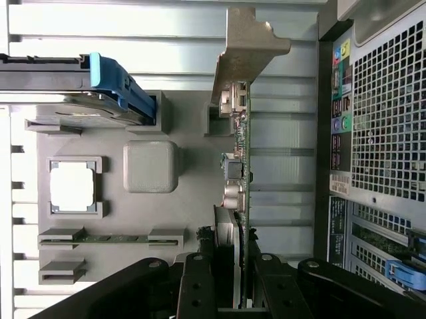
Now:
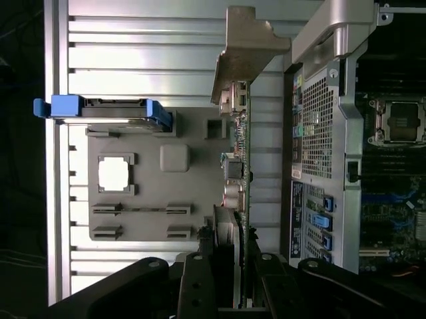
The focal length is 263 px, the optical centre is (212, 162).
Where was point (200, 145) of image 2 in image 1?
[199, 144]
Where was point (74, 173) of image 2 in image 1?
[20, 184]
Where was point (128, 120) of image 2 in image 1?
[62, 96]
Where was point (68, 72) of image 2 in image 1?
[10, 40]
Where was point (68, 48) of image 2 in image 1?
[9, 4]
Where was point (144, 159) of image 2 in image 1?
[117, 164]
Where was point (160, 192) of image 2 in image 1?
[140, 212]
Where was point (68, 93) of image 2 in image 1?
hidden
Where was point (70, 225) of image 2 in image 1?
[14, 259]
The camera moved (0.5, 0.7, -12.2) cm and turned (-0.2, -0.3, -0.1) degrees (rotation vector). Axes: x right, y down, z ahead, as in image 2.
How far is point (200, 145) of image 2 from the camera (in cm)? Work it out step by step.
In image 1: (199, 144)
Lens distortion: small
Without the rotation = (199, 144) rotated by (0.2, 0.3, 0.1) degrees = (200, 143)
Disparity in y = 143 - 145 = -2 px, too small to triangulate
Estimated depth ≈ 40.5 cm
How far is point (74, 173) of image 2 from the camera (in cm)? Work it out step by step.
In image 1: (20, 184)
Lens distortion: small
Without the rotation = (20, 184) rotated by (0.2, 0.3, 0.1) degrees = (22, 183)
Disparity in x = 22 - 74 = -52 px
Pixels from centre = 22 - 212 = -190 px
Depth = (focal length × move right - pixels from centre × move ahead) / disparity = (263 × 0.5 - (-190) × (-12.2)) / (-52) = (131.5 - 2318) / (-52) = -2186.5 / (-52) = 42.0 cm
